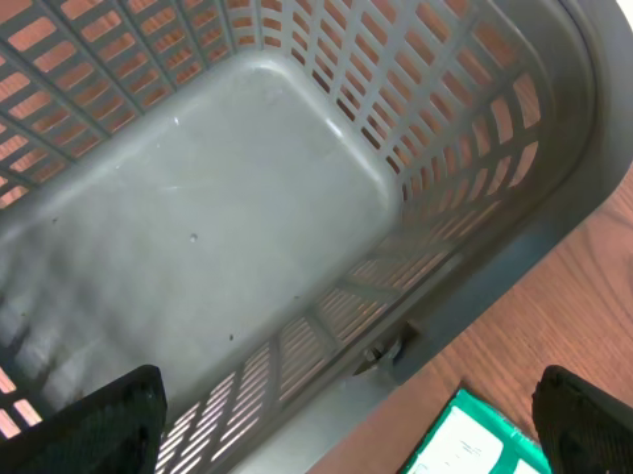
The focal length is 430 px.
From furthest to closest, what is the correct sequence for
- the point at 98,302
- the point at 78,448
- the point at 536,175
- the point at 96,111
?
the point at 98,302
the point at 96,111
the point at 536,175
the point at 78,448

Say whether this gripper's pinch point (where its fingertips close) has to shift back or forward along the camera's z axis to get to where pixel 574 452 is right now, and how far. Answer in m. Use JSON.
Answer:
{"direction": "back", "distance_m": 0.018}

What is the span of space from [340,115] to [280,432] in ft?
1.096

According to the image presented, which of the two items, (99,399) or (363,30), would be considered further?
(363,30)

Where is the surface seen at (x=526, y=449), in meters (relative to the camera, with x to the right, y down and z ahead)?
(0.203, 0.206, 0.397)

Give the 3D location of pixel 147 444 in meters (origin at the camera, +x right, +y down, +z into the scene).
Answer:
(-0.035, 0.043, 0.091)

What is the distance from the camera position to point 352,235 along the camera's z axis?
41.2cm

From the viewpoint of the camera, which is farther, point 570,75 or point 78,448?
point 570,75

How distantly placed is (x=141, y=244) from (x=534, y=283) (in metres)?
0.393

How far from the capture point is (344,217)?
0.415m

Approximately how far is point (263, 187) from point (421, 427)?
0.279 meters

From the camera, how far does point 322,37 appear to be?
0.351m

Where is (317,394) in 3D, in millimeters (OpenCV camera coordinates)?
(0, 57, 154)

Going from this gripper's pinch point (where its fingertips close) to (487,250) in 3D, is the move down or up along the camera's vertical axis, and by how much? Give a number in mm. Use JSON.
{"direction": "up", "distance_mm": 28}

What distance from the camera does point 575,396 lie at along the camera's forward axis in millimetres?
76

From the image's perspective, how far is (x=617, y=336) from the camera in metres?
0.428

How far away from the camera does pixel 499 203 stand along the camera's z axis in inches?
8.12

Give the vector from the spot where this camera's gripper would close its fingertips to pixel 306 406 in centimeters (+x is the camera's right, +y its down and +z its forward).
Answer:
(-1.0, 2.6, 5.7)

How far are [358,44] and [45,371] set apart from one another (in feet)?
1.243

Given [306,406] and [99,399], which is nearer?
[99,399]

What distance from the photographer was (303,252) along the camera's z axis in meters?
0.406

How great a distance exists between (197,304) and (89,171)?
158 millimetres

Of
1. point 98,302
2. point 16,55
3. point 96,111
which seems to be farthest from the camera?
point 98,302

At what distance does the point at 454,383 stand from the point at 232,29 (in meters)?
0.393

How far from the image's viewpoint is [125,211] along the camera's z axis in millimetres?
407

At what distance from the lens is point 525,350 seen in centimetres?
42.4

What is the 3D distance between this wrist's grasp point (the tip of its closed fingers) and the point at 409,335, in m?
0.061
